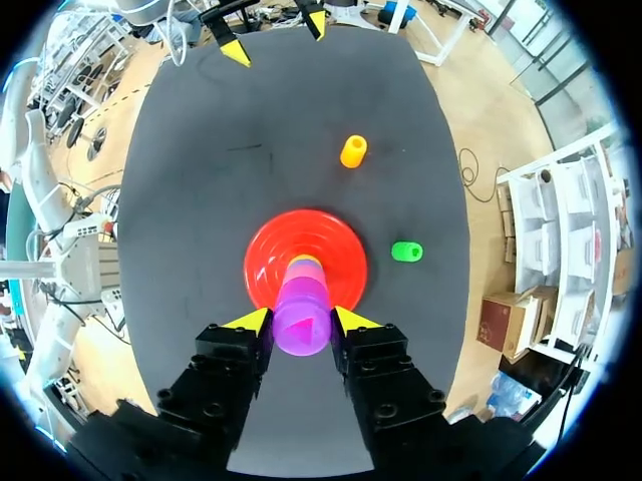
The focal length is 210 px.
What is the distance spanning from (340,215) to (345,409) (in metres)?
0.34

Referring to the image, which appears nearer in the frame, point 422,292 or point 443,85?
point 422,292

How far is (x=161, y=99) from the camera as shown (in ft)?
1.06

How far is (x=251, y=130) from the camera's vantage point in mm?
309

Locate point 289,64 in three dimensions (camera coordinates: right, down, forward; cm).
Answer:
(-3.8, -33.1, 31.5)

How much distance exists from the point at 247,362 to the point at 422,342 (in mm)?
327

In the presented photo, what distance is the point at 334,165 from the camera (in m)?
0.30

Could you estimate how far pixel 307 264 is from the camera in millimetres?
202

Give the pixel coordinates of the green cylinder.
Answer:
(406, 252)

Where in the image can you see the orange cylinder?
(354, 151)

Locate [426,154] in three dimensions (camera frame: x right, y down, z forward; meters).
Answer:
(0.197, -0.133, 0.298)

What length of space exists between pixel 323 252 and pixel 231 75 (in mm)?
388

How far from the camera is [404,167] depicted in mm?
299

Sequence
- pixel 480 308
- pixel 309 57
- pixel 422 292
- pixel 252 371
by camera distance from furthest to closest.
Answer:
pixel 480 308
pixel 309 57
pixel 422 292
pixel 252 371

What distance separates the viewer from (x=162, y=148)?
1.032ft

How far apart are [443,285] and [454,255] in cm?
5.3

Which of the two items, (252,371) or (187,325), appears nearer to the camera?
(252,371)

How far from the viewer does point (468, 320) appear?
0.99m

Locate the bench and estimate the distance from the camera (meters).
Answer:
(202, 151), 0.311 meters

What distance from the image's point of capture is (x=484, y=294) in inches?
39.00
